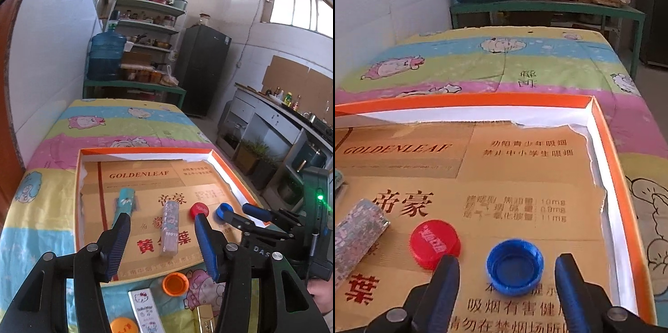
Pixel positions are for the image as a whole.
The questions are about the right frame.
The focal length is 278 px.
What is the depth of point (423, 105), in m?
0.253
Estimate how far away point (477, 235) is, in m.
0.170
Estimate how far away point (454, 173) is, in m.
0.209
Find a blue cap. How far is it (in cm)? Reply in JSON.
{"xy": [514, 266], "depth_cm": 15.1}
